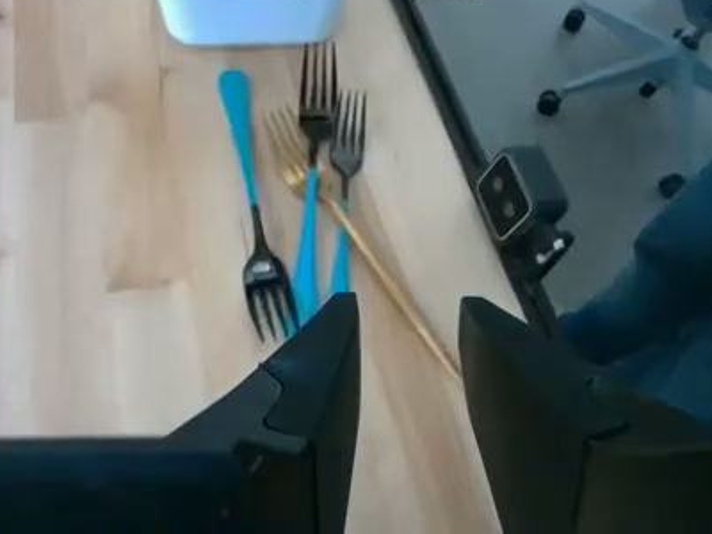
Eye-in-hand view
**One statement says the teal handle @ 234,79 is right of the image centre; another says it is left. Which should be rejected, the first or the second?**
the first

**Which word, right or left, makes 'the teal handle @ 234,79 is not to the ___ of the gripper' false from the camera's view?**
left

